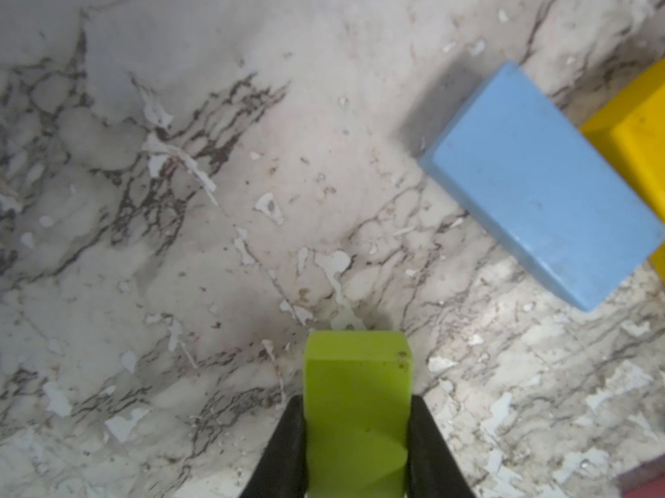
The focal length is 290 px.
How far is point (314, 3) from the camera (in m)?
0.080
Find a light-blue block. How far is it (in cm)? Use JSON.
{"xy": [511, 159], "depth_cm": 7.3}
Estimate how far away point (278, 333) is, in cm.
9.9
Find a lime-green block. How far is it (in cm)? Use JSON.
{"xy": [358, 365], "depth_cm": 7.4}
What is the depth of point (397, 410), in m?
0.076
